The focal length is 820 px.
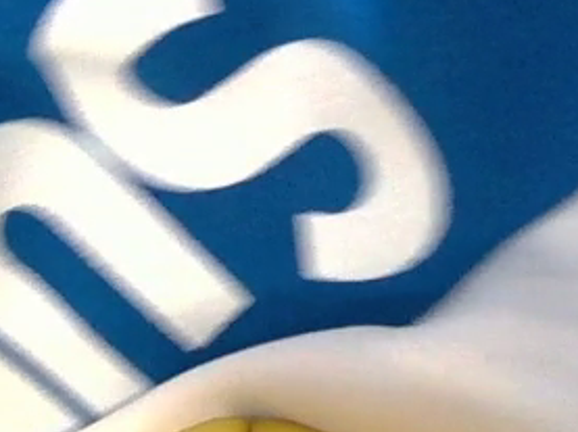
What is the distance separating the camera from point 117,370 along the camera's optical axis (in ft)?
0.317

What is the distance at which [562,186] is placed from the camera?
9.2cm

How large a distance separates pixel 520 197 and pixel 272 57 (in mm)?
31

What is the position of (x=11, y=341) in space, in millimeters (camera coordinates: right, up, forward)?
(-32, -15, 96)

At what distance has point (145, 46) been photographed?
0.091m

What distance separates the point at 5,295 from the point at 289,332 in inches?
1.31

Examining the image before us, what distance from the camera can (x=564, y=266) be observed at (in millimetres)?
90

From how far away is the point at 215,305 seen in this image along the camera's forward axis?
0.096 m

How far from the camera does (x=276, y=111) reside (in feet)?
0.302

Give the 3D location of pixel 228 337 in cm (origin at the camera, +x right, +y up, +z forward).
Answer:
(-0.7, -1.4, 9.6)

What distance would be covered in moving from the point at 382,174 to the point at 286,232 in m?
0.013

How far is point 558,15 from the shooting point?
89 millimetres

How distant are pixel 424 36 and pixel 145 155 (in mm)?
34

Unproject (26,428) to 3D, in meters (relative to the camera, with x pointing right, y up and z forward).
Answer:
(-0.031, -0.025, 0.096)

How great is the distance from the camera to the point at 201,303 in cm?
9.6

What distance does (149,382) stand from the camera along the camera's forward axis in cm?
9.8

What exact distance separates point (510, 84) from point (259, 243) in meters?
0.033
